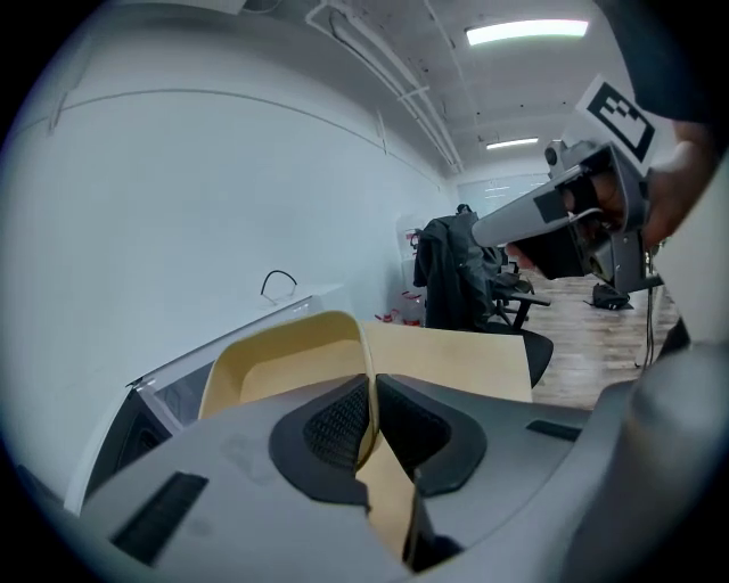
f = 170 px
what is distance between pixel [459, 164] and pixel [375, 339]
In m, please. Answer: 4.71 m.
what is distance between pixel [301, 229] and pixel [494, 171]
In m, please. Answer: 4.89 m.
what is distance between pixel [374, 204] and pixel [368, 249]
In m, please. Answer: 0.44 m.
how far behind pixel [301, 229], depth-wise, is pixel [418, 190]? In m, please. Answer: 1.42 m.
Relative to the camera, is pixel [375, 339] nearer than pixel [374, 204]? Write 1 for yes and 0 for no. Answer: 1
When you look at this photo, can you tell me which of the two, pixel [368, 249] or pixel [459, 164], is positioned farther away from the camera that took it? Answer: Pixel [459, 164].
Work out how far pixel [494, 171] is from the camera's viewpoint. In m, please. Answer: 3.12 m.
